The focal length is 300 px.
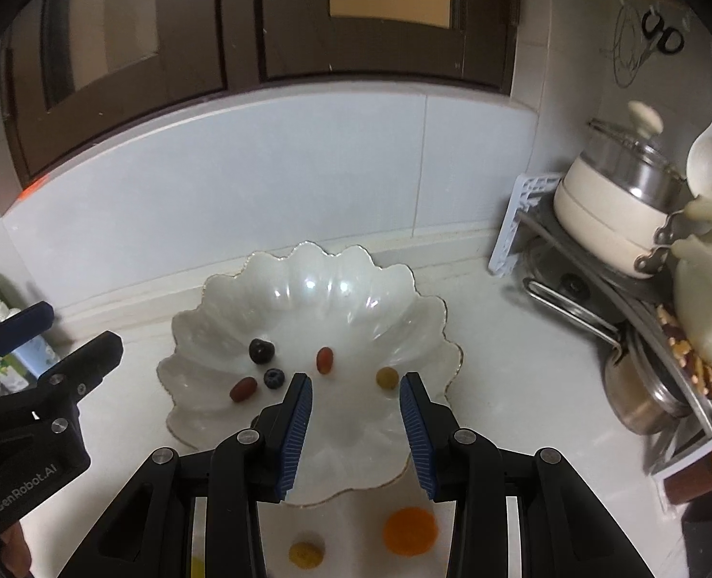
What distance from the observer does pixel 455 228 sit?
0.420m

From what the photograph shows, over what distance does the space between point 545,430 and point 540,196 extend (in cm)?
29.0

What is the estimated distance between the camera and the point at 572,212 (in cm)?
26.1

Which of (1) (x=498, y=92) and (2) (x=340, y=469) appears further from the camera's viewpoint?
(1) (x=498, y=92)

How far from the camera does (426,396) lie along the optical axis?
0.323 ft

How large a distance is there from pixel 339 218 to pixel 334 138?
104 mm

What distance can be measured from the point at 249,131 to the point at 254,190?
0.068 metres

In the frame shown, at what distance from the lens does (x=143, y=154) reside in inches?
8.95

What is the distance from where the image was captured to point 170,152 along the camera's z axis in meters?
0.239

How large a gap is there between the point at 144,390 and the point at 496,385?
1.376 feet

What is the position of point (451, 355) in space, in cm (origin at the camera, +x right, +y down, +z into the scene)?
(8.5, 5.8, 24.9)

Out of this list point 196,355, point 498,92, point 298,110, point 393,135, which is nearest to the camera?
point 298,110

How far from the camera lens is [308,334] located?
0.338m

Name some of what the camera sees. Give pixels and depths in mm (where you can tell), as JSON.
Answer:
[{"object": "orange fruit", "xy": [409, 531], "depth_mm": 166}, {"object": "cream pot", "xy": [606, 211]}, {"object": "blueberry", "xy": [273, 378], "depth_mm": 278}, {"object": "small yellow fruit", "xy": [306, 553]}, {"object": "white scalloped bowl", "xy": [304, 298], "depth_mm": 356}]

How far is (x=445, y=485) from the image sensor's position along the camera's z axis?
0.200 ft

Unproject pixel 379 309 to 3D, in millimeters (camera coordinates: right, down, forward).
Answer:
(26, 23, 334)

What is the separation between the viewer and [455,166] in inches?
13.63

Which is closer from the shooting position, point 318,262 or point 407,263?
point 318,262
